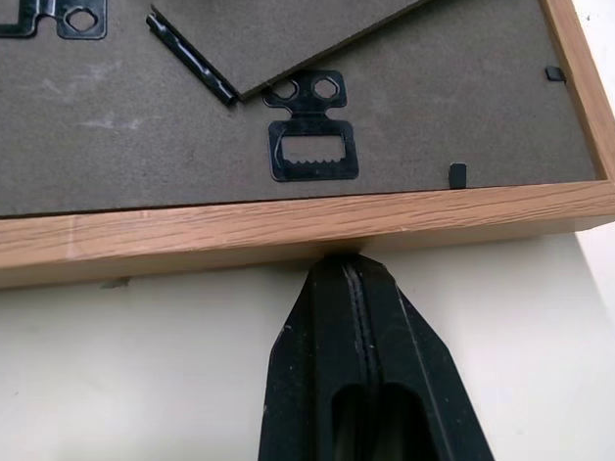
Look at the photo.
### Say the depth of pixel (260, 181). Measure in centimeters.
8.6

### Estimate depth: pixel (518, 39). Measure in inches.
4.6

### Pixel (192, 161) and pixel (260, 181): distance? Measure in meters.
0.015

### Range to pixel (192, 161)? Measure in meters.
0.084

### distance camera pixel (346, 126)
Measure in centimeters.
9.5

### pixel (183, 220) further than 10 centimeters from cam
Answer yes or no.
No.

